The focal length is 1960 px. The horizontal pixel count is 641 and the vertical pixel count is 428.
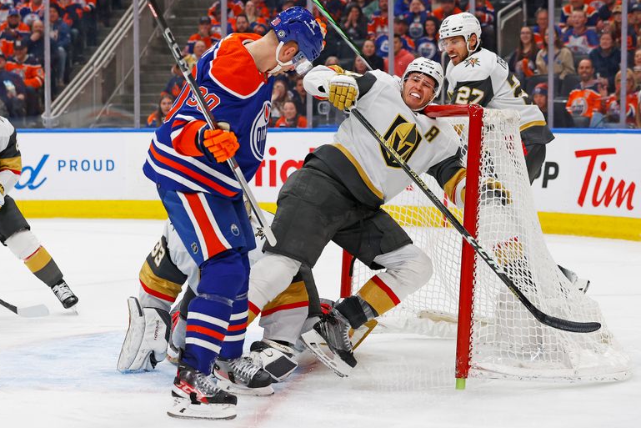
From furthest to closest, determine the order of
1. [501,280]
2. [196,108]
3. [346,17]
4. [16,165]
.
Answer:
[346,17], [16,165], [501,280], [196,108]

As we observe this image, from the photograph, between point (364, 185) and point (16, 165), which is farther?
point (16, 165)

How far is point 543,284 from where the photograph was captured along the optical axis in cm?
641

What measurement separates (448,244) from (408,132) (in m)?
1.16

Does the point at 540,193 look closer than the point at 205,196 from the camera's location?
No

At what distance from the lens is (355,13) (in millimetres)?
16345

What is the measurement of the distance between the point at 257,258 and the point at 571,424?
4.94ft

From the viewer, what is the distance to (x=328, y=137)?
49.4 ft

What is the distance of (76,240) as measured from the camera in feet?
43.3

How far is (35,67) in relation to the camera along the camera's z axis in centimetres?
1697

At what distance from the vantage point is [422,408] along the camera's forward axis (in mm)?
5581

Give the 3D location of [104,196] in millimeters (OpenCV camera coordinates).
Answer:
(-1740, -141, 15774)

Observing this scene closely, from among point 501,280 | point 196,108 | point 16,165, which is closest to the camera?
point 196,108

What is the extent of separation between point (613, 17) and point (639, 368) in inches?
330

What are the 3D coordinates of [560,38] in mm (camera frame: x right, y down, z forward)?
(1831, -1335, 14930)

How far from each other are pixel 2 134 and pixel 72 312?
828 millimetres

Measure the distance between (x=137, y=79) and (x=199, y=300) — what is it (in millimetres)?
11411

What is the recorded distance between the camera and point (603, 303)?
29.3 feet

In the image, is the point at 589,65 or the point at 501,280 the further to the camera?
the point at 589,65

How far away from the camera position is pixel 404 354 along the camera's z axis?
7.01 metres

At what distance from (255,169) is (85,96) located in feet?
36.3

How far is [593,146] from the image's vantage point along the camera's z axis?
13.4m

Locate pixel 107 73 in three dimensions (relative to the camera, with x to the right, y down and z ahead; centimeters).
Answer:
(-183, -120, 1683)
